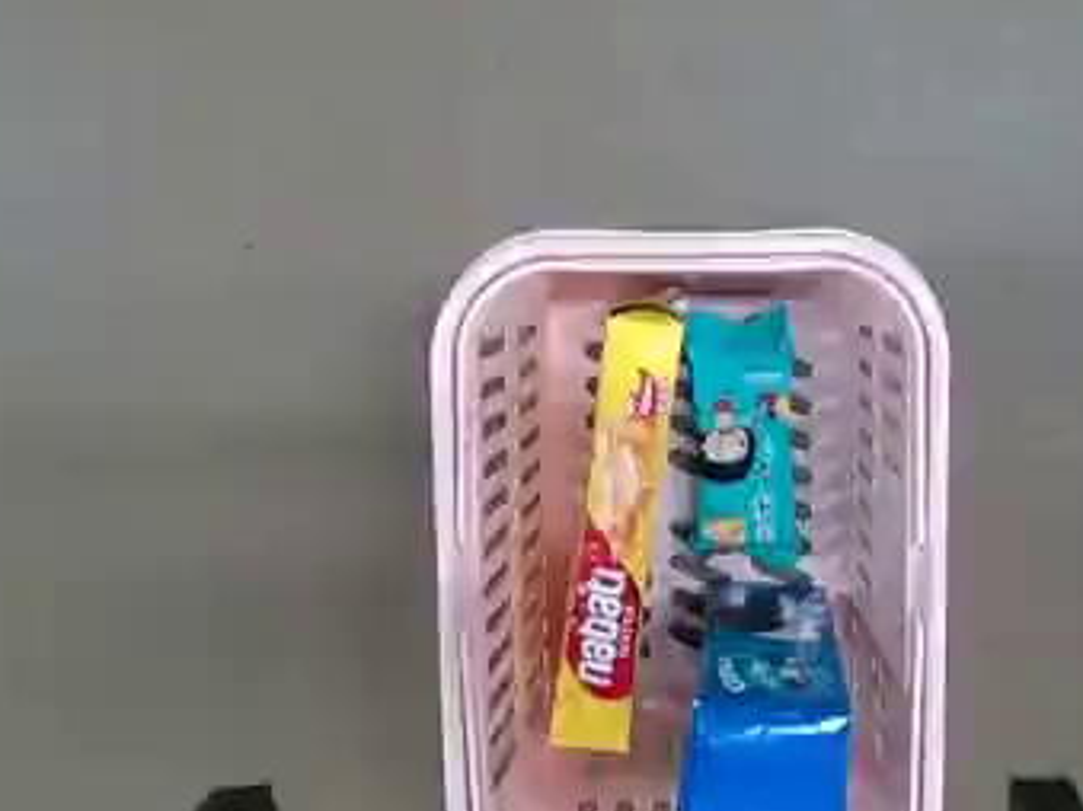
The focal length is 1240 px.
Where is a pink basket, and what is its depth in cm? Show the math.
Pixel: (496, 547)
Edges: (439, 574), (944, 574)
Apparent size = 944 − 439 = 505 px
True size ≈ 19.7 cm
Distance from the camera = focal length × true size / apparent size = 1240 × 19.7 / 505 = 48.4 cm
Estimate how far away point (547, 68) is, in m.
0.614
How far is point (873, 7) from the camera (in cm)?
61.1
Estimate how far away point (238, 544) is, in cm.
63.8
